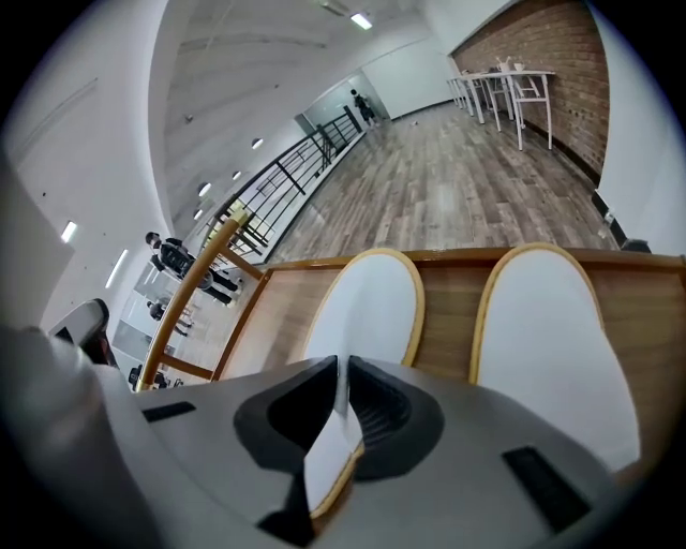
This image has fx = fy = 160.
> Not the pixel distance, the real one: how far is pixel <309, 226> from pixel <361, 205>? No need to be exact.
Looks like 83cm.
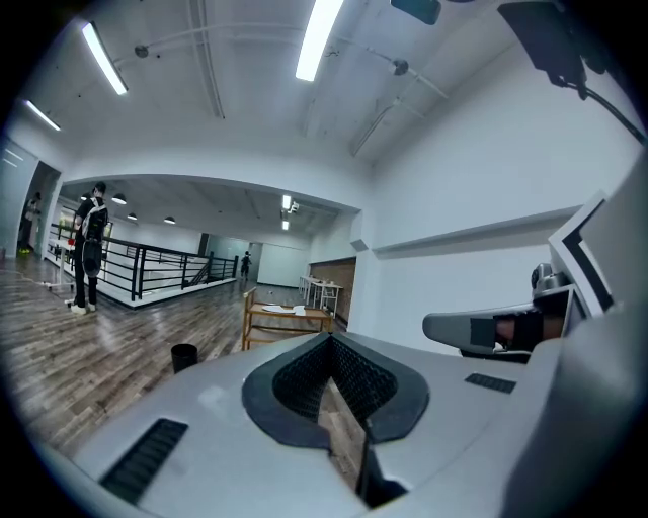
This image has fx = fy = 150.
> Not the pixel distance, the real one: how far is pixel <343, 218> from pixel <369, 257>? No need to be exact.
Looks like 189cm.
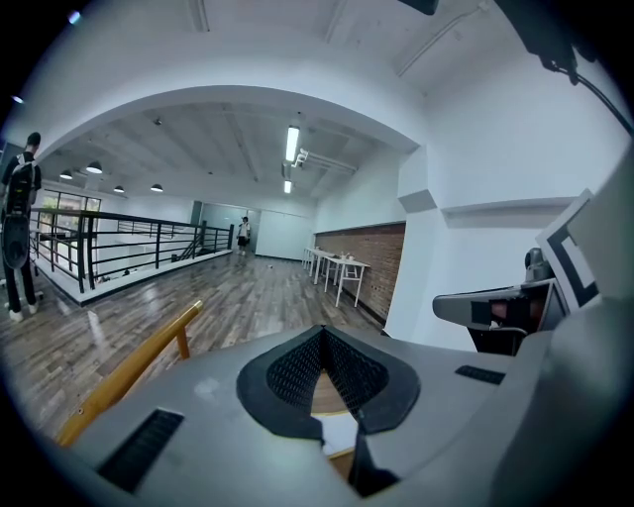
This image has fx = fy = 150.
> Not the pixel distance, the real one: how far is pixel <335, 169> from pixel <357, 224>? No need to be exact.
Looks like 146cm.
